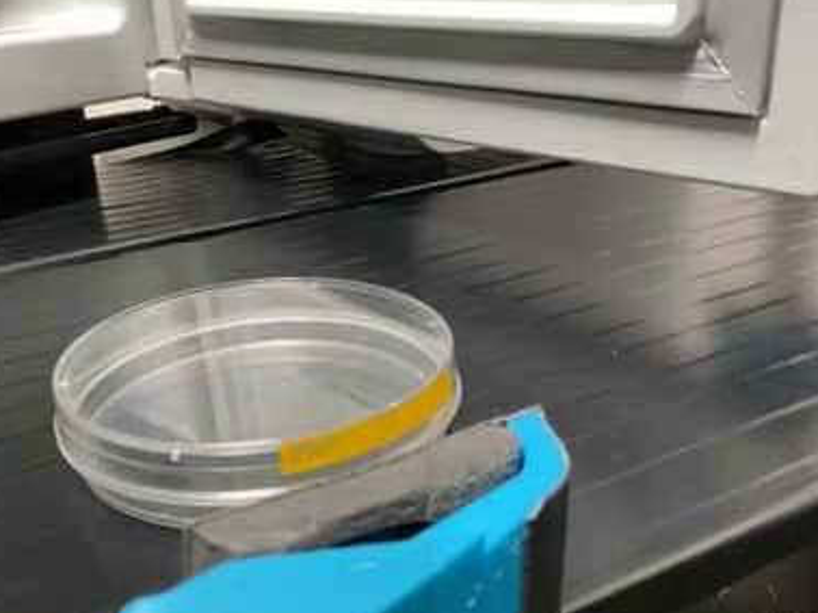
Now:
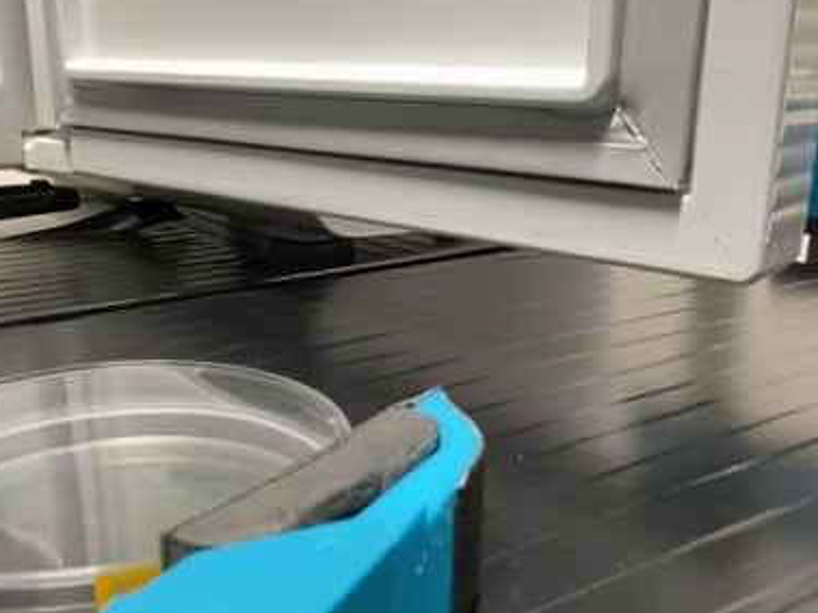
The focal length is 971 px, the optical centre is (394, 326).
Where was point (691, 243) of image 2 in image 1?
[767, 163]
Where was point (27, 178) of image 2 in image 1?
[149, 105]
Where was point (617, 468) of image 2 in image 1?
[699, 359]
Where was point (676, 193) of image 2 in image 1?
[755, 118]
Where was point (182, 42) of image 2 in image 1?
out of view
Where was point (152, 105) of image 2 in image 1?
[268, 38]
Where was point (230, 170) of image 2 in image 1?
[343, 97]
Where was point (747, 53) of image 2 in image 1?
out of view
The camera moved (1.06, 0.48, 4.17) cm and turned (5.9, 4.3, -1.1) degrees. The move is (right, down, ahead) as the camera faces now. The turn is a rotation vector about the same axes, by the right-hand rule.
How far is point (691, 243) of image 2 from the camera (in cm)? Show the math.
Same point in image 1: (767, 163)
Lens distortion: small
Without the rotation = (767, 163) rotated by (-5.9, -4.3, 1.1) degrees = (684, 273)
Shift in y = 273 - 243 = 30 px
Pixels from centre = 273 - 326 = -53 px
Depth = (focal length · move down - pixels from centre · move ahead) / shift = (971 · 0.48 - (-53) · 4.17) / 30 = (466.08 - (-221.01)) / 30 = 687.09 / 30 = 22.9 cm
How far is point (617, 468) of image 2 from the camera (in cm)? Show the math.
Same point in image 1: (699, 359)
Lens distortion: small
Without the rotation = (699, 359) rotated by (-5.9, -4.3, 1.1) degrees = (621, 463)
Shift in y = 463 - 468 = -5 px, too small to triangulate
Estimated depth ≈ 21.7 cm
